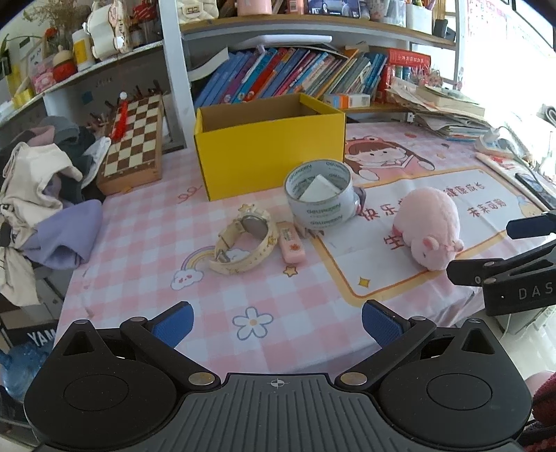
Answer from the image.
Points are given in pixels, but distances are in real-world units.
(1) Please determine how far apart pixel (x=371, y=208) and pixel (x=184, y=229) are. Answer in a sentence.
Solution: distance from pixel (x=371, y=208) to pixel (x=184, y=229) is roughly 28.1 centimeters
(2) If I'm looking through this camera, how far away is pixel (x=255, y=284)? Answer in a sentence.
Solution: Pixel (x=255, y=284) is at a depth of 28.2 centimeters.
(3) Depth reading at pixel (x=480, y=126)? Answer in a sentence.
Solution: The camera is separated from pixel (x=480, y=126) by 55.2 centimeters.
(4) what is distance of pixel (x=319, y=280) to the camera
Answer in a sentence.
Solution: Looking through the camera, pixel (x=319, y=280) is about 27.9 centimeters away.
